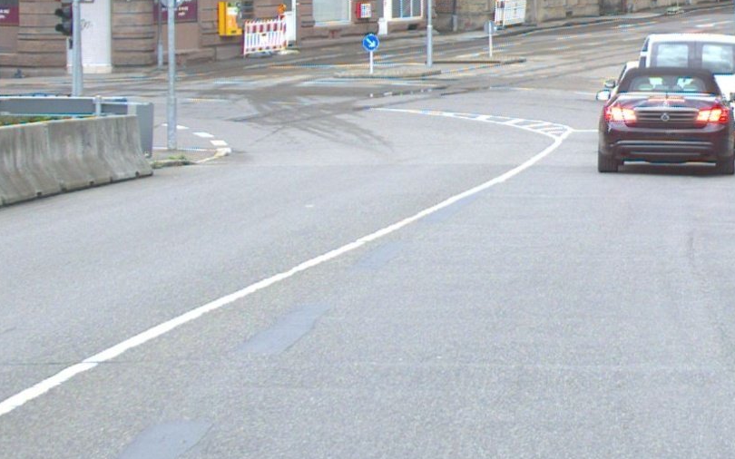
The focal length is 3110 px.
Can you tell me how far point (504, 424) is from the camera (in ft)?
41.2

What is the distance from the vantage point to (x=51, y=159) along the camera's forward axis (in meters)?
34.4

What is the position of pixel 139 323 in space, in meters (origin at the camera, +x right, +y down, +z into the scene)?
(-1.24, 0.51, 17.11)

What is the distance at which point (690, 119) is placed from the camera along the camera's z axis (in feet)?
130

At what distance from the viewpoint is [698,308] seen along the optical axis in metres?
18.2

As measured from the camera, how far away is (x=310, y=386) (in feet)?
46.5

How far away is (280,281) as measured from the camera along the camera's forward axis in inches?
785

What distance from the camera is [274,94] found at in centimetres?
6915

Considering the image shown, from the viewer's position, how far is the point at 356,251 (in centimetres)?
2277

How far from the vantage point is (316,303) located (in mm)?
18261
